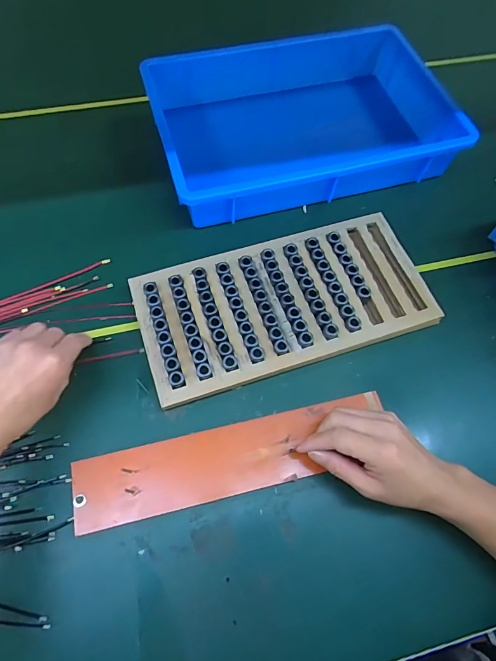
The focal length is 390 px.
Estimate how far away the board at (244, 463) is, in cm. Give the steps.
Edge pixels: (72, 487), (381, 409)
True span ≈ 34.3 cm
Span in pixels = sqrt((381 - 72)^2 + (487 - 409)^2) = 319 px
Distance = focal length * true span / span in pixels = 390 * 34.3 / 319 = 41.9 cm
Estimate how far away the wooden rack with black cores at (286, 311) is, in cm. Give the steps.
Edge pixels: (142, 343), (412, 261)
True span ≈ 35.9 cm
Span in pixels = sqrt((412 - 142)^2 + (343 - 261)^2) = 282 px
Distance = focal length * true span / span in pixels = 390 * 35.9 / 282 = 49.6 cm
